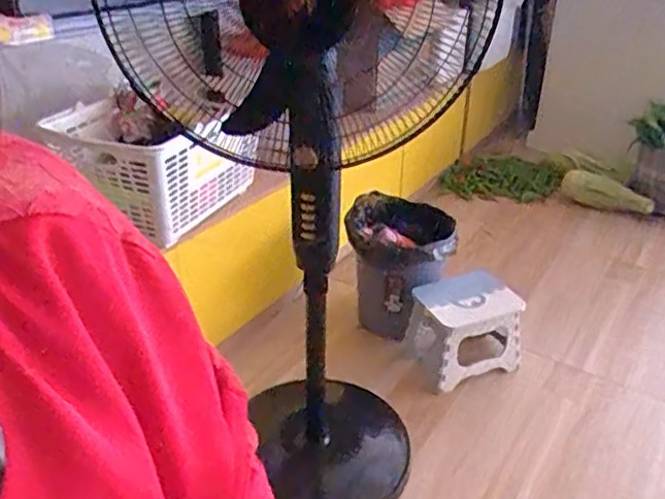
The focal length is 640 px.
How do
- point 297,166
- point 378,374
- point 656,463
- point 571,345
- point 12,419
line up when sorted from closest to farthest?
1. point 12,419
2. point 297,166
3. point 656,463
4. point 378,374
5. point 571,345

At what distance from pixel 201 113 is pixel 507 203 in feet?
4.727

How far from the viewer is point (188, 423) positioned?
29.6 cm

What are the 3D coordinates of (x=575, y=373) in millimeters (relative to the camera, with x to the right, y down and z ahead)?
(555, 283, 1454)

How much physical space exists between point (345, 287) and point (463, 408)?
41.3 centimetres

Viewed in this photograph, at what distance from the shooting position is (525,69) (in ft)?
7.928

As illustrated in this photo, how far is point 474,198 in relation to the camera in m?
2.189

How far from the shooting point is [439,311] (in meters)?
1.415

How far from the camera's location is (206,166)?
4.100 feet

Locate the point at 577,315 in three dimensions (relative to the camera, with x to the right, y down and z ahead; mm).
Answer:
(705, 191, 1832)

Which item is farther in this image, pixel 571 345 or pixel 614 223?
pixel 614 223

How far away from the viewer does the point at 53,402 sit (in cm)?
22.8

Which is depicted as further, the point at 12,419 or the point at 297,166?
the point at 297,166

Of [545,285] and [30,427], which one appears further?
[545,285]

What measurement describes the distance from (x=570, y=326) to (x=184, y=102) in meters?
1.382

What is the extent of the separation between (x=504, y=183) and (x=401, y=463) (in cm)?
118.6

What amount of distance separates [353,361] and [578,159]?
1186 millimetres

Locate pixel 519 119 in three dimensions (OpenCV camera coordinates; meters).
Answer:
(0.715, -0.500, 2.445)

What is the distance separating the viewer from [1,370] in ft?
0.720

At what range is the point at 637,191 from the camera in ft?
6.598

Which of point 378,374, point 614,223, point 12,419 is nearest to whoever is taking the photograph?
point 12,419

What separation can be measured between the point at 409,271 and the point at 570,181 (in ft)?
2.952

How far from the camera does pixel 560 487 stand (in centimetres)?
125.9
